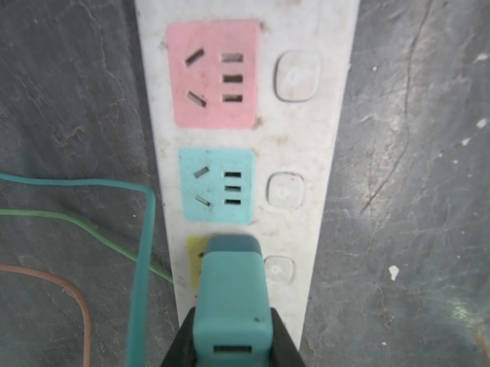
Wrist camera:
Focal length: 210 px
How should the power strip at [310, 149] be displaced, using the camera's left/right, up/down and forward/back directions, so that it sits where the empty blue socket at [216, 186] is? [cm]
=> left by 3.9, down by 1.4 and forward by 1.0
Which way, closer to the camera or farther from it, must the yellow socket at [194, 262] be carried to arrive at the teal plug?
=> closer
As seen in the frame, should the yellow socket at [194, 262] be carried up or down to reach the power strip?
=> up
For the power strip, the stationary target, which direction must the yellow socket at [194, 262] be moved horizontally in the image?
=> right
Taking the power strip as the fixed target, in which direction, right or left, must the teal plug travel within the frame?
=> right
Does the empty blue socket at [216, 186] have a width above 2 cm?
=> yes
